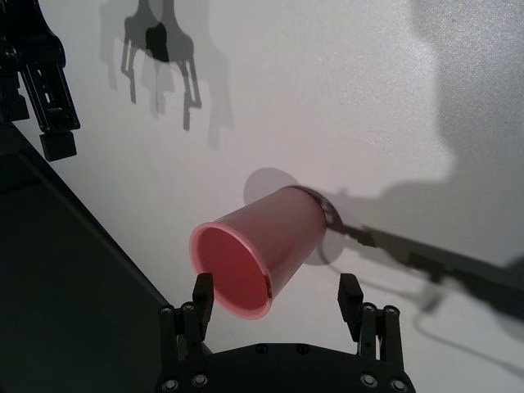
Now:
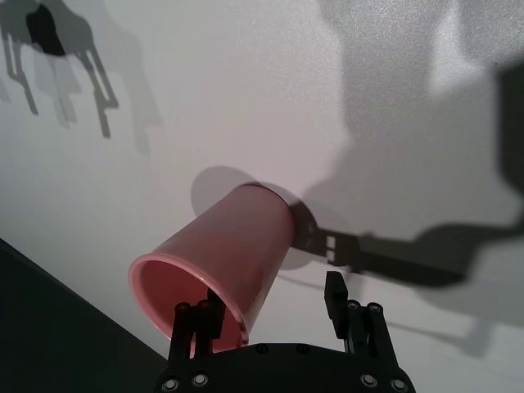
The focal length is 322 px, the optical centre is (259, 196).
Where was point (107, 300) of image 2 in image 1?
[154, 267]
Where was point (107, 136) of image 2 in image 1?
[186, 129]
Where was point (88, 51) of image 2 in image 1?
[187, 61]
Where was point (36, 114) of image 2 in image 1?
[134, 103]
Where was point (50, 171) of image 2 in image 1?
[133, 150]
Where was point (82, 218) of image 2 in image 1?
[150, 192]
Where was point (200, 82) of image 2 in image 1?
[269, 99]
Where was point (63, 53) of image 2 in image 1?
[167, 60]
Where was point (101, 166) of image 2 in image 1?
[176, 152]
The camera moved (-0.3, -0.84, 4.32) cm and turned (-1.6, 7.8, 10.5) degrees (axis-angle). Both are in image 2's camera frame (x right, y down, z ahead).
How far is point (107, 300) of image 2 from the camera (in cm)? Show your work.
In image 1: (154, 267)
Lens distortion: small
Without the rotation = (154, 267) rotated by (1.6, -7.8, -10.5) degrees = (119, 284)
Parallax in y = 284 - 300 = -16 px
Pixels from centre = 284 - 196 = 88 px
Depth = (focal length · move down - pixels from centre · move ahead) / parallax = (322 · (-0.84) - 88 · 4.32) / (-16) = (-270.48 - 380.16) / (-16) = -650.64 / (-16) = 40.7 cm
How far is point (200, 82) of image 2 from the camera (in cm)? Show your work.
In image 1: (269, 99)
Lens distortion: small
Without the rotation = (269, 99) rotated by (1.6, -7.8, -10.5) degrees = (206, 92)
Parallax in y = 92 - 82 = 10 px
Pixels from centre = 92 - 196 = -104 px
Depth = (focal length · move down - pixels from centre · move ahead) / parallax = (322 · (-0.84) - (-104) · 4.32) / 10 = (-270.48 - (-449.28)) / 10 = 178.8 / 10 = 17.9 cm
